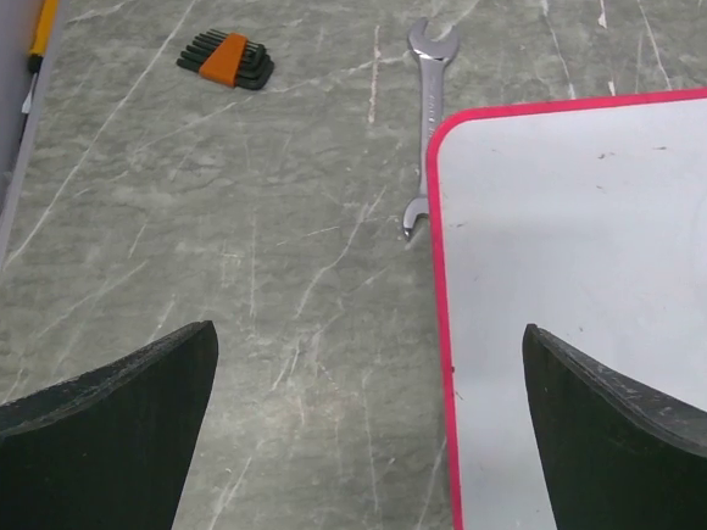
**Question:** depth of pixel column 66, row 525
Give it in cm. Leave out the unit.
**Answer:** 8.3

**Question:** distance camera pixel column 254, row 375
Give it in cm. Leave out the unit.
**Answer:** 39.5

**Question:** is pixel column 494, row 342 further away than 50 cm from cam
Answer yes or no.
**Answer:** no

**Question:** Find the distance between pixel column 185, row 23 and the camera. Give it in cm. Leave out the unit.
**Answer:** 49.2

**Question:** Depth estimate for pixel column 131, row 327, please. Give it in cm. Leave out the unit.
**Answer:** 40.6

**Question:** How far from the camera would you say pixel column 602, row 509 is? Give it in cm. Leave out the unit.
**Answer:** 8.8

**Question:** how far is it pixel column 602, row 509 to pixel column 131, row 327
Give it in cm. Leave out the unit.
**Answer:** 38.1

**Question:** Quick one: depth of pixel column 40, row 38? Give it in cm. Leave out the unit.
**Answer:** 51.2

